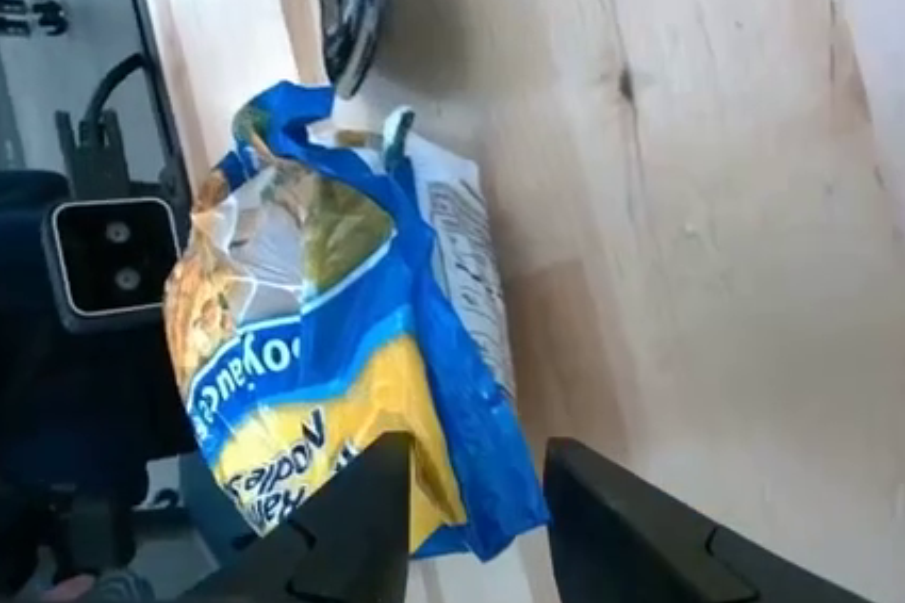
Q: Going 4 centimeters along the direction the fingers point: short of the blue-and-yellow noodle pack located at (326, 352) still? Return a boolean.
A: False
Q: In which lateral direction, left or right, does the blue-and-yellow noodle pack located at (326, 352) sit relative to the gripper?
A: Left.
